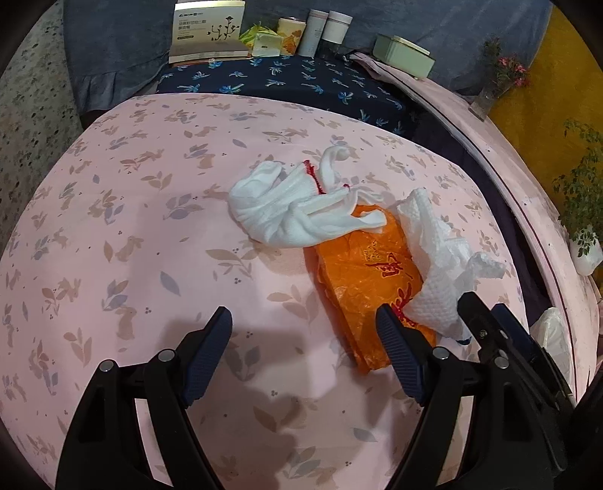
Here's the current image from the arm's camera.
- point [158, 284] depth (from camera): 0.13 meters
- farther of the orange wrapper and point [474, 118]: Point [474, 118]
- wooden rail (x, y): Wooden rail not visible
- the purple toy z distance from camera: Can't see any purple toy
